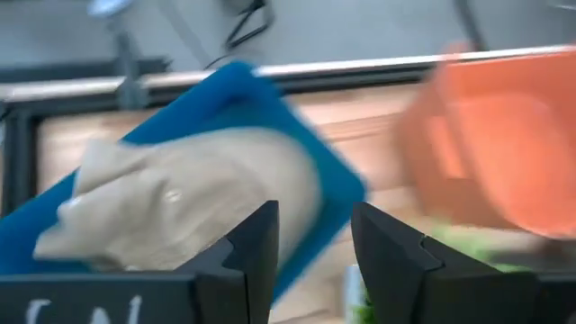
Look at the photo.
Q: When the gripper slides sideways to push the beige hat, which side of the gripper leads, left or right, from the camera's view?
A: Left.
Q: Sorting the image centre and the beige hat by x descending, which comes first, the centre or the object?
A: The centre.
